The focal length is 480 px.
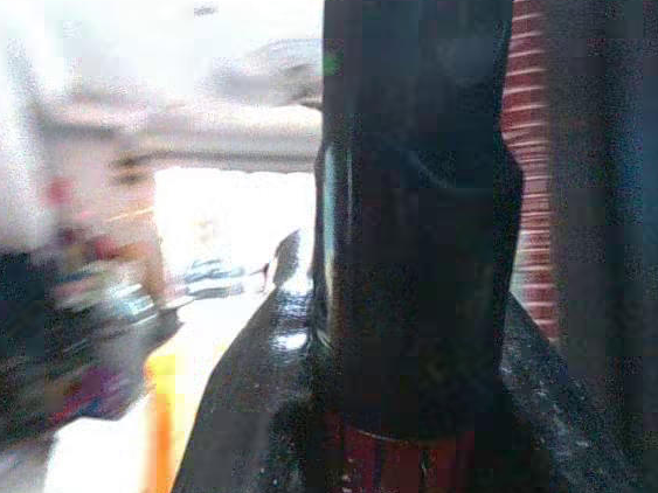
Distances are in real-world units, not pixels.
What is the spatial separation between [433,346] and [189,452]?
31 mm

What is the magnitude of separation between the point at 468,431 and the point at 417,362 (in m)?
0.013

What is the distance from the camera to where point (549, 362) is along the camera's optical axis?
2.42 inches

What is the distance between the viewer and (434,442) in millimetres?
58

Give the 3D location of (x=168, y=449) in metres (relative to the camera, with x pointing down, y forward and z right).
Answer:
(0.375, 0.889, -0.296)

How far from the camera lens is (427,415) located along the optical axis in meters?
0.057

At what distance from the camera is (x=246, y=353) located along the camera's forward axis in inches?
2.50

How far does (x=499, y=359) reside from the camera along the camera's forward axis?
0.060 meters

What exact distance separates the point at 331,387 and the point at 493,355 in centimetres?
2.1

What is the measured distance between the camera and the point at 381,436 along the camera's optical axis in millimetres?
58

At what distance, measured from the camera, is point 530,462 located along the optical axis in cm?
5.4

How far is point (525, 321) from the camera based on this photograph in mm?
68

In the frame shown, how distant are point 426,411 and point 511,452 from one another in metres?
0.011

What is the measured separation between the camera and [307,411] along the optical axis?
5.8cm

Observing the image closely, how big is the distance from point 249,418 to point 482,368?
2.8cm

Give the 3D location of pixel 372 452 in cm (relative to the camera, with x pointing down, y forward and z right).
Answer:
(2.6, 5.9, 0.5)

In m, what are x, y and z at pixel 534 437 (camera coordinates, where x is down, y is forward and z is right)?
(0.022, 0.055, 0.024)
